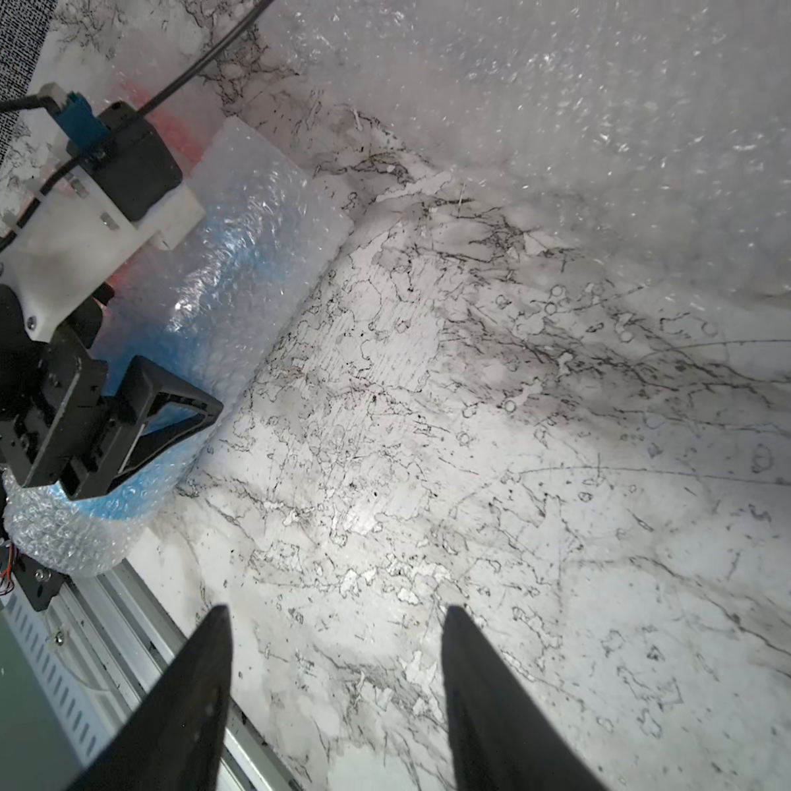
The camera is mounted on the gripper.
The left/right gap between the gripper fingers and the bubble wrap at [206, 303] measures 7.3 cm to the left.
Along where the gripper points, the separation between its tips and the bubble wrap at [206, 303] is 17.0 cm.
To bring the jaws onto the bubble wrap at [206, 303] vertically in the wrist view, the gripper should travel 1.8 cm up.
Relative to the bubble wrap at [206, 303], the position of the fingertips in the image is lower.
